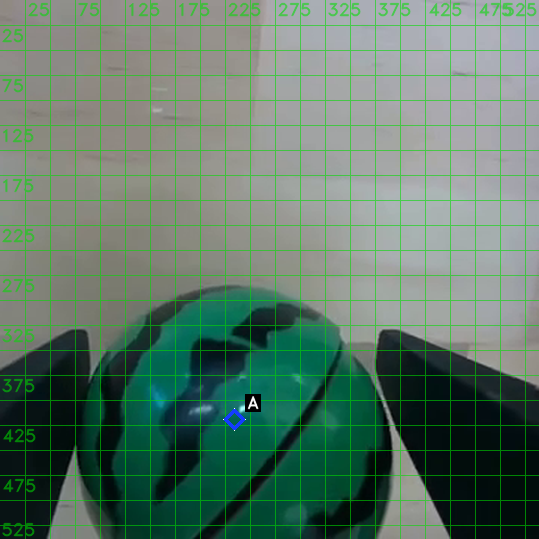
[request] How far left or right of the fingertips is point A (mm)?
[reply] 6 mm to the left
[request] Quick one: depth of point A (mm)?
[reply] 75 mm
